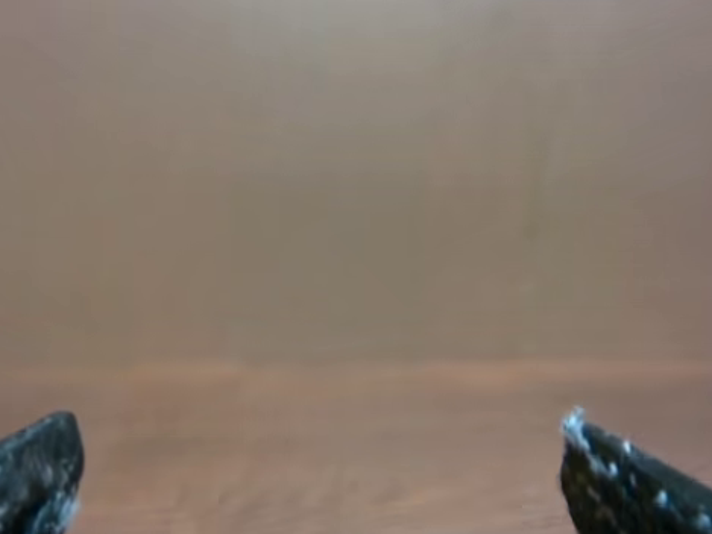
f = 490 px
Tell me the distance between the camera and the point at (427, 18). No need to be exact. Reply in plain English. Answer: The camera depth at the point at (427, 18) is 57 cm.
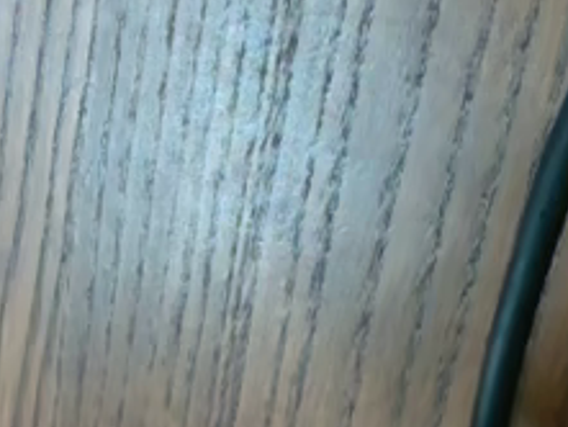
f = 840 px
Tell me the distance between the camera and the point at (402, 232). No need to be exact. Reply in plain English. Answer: The camera depth at the point at (402, 232) is 11 cm.
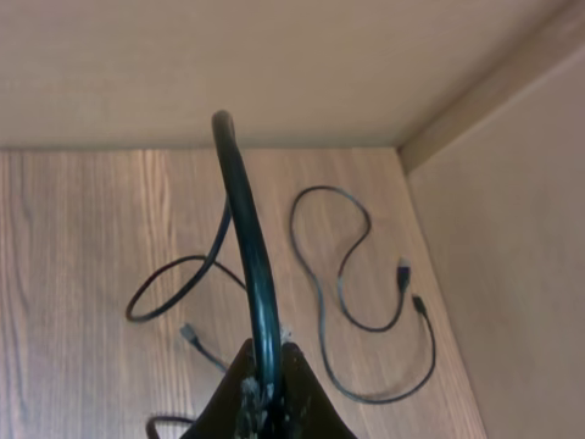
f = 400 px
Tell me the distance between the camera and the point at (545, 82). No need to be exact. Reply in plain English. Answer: The camera depth at the point at (545, 82) is 46 cm.
